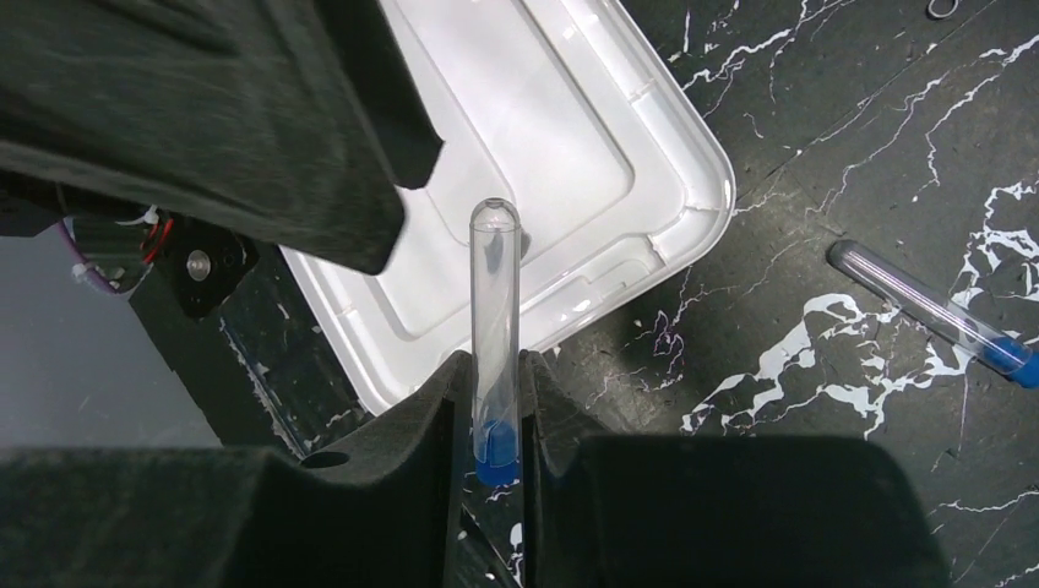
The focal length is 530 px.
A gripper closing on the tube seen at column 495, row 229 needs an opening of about 12 millimeters.
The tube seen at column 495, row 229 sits 128 millimeters from the camera.
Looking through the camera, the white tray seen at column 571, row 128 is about 255 millimeters away.
